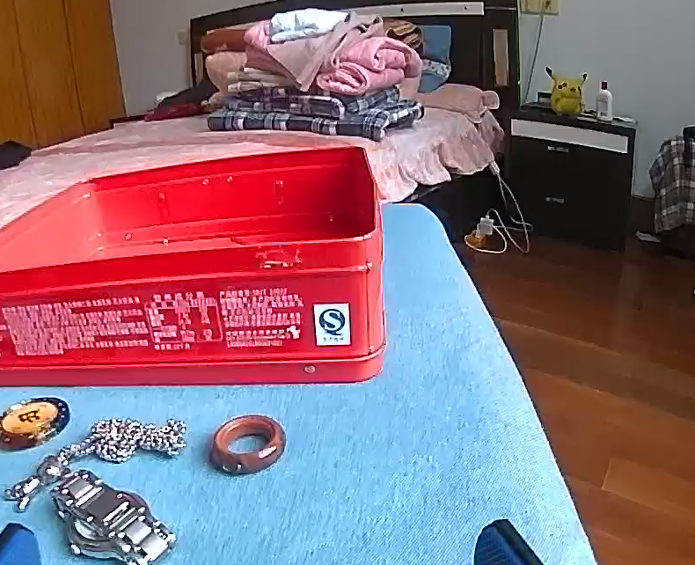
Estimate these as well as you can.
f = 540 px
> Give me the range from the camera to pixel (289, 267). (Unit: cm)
22.3
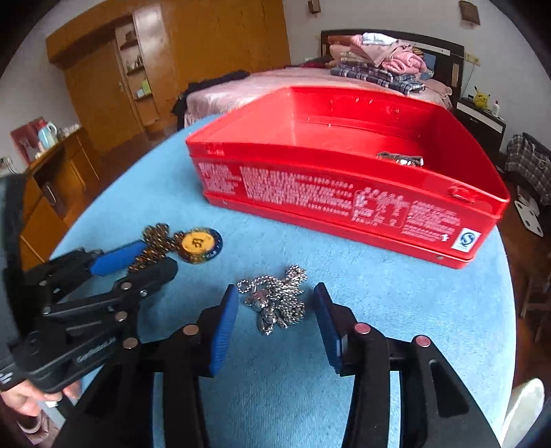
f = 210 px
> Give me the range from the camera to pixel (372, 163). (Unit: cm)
9.9
